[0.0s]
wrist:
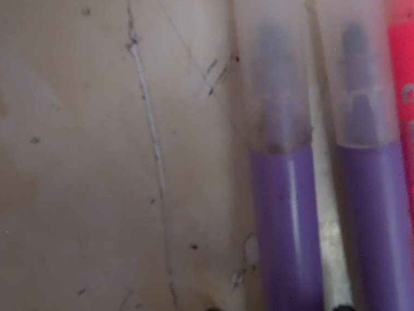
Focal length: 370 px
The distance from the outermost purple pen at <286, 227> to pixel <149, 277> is 3.8 cm.
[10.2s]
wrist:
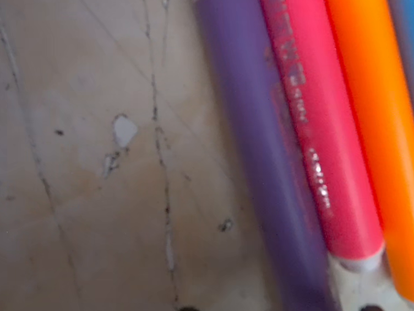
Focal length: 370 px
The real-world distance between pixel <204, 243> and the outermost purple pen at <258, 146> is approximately 3.2 cm.
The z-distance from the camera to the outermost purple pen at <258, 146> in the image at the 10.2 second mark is 9.0 cm.
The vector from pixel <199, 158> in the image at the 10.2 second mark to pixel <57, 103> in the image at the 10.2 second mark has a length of 3.7 cm.
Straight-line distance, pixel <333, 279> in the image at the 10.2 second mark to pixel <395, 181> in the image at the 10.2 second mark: 3.0 cm.
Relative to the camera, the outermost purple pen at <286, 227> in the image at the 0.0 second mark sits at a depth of 8.3 cm.
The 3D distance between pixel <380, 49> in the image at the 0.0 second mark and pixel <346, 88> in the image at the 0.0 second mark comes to 1.2 cm.
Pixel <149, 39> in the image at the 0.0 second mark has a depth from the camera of 8.8 cm.
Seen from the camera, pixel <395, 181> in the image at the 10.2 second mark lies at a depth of 8.8 cm.
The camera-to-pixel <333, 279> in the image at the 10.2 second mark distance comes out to 9.7 cm.
